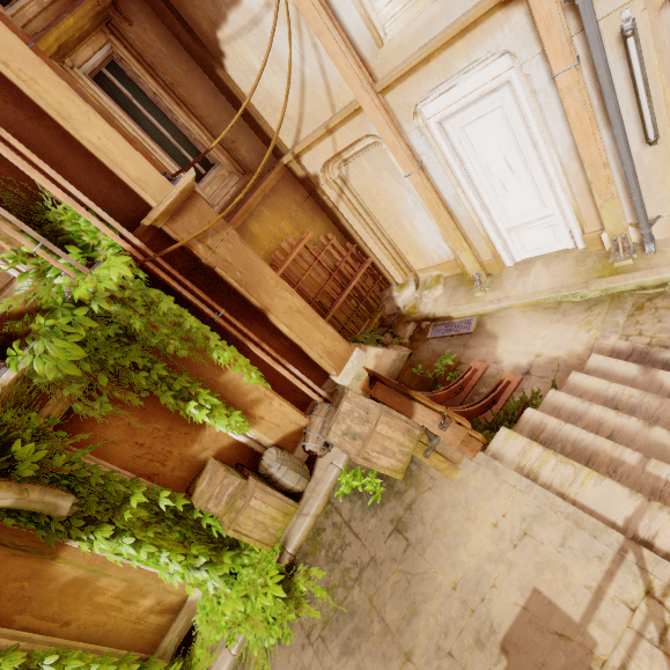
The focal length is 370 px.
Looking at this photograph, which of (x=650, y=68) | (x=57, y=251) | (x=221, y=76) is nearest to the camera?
(x=57, y=251)

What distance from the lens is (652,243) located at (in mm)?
6223

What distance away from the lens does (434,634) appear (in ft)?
13.2

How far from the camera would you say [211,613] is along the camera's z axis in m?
5.71

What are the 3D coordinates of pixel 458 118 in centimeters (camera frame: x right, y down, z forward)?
(204, -359, 625)

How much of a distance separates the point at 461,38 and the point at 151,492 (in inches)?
306

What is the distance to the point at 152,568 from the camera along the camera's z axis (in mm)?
5459

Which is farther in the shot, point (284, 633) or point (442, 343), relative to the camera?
point (442, 343)

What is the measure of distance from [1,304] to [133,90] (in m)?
4.81

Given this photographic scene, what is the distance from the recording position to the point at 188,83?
6799 mm

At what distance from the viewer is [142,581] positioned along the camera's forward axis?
18.3ft

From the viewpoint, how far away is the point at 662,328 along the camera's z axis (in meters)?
5.70

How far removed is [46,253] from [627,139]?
7740mm

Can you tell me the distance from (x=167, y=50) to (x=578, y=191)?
24.8ft

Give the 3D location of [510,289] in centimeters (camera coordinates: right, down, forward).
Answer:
(361, -93, 778)

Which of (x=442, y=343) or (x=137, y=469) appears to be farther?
(x=442, y=343)

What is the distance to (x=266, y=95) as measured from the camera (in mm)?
7047

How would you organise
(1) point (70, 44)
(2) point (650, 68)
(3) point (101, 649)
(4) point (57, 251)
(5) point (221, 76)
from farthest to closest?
(5) point (221, 76), (1) point (70, 44), (3) point (101, 649), (2) point (650, 68), (4) point (57, 251)

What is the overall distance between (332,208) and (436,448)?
5585 millimetres

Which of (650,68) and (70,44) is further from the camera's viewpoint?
(70,44)

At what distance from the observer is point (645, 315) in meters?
5.97

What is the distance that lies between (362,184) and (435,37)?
3027 mm

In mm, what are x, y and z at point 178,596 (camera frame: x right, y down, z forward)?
(-2553, 4261, 5924)
